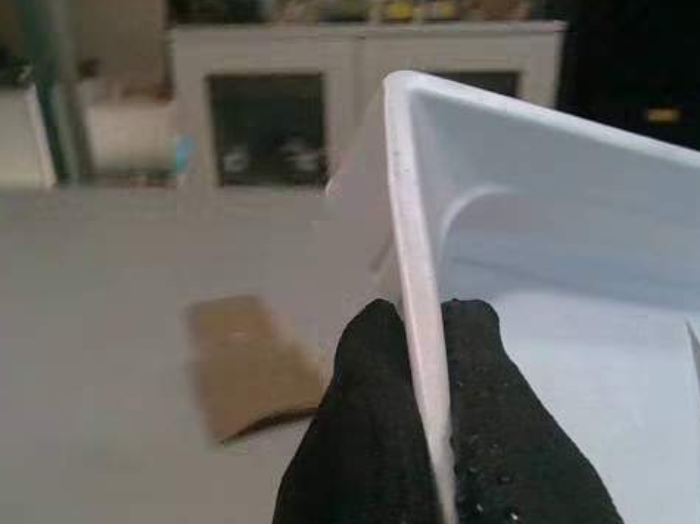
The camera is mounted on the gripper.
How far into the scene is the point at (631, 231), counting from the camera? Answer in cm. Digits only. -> 15.4
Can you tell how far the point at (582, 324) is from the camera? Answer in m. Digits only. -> 0.157
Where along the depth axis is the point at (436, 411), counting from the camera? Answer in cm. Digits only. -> 6.7
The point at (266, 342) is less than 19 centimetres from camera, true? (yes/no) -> no
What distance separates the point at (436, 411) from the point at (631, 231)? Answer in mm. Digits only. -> 110
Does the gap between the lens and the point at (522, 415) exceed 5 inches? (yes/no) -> no
